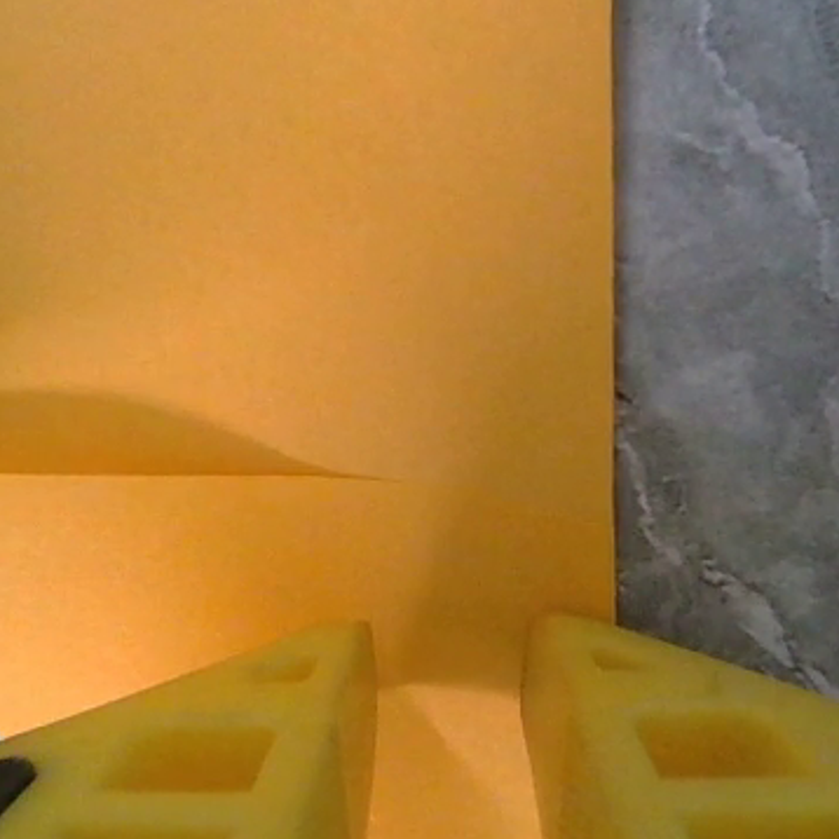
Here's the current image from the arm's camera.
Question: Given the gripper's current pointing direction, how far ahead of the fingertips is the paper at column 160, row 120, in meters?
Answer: Around 0.025 m forward.

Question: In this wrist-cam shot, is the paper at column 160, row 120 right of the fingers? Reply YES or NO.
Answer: NO

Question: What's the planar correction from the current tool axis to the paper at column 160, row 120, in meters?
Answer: It's 0.031 m left and 0.050 m up in the gripper's frame.

